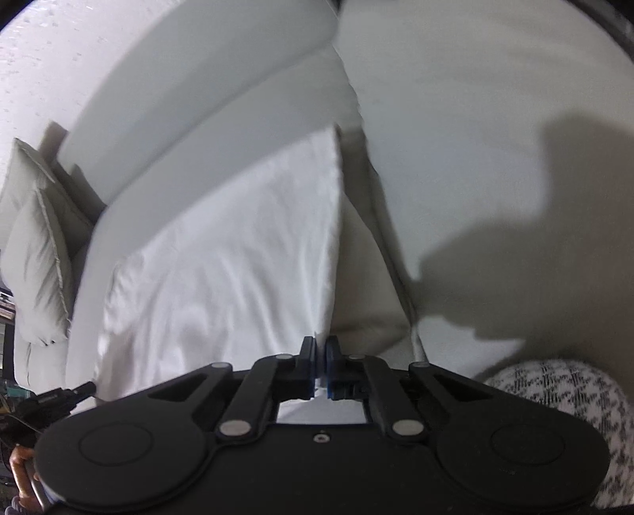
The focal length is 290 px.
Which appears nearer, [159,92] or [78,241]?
[159,92]

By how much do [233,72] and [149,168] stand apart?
0.317m

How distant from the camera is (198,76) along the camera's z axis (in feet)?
1.388

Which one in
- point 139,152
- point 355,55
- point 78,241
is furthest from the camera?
point 78,241

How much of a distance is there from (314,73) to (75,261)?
0.873 meters

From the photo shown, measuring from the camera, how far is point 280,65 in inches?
16.27

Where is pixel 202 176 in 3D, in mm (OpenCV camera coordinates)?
(-212, -182, 477)

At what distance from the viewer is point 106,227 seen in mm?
665

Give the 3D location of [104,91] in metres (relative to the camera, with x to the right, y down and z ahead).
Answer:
(-0.492, -0.425, 0.433)

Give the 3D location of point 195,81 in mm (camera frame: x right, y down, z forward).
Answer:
(-236, -371, 430)

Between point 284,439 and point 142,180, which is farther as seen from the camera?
point 142,180

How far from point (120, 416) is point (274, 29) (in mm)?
547

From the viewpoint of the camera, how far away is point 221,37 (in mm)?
368

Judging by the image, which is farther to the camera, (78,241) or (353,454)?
(78,241)

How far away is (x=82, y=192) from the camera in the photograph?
64.1 cm

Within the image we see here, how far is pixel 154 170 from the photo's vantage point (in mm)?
588

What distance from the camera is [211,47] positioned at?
1.250 feet

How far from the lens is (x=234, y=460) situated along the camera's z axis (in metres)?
0.048

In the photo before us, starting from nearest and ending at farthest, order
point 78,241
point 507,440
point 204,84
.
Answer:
1. point 507,440
2. point 204,84
3. point 78,241

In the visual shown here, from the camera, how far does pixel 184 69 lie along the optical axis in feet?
1.344

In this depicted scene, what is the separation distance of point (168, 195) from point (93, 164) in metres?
0.328

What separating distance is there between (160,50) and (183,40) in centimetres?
5.6

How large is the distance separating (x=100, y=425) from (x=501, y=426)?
0.092 m
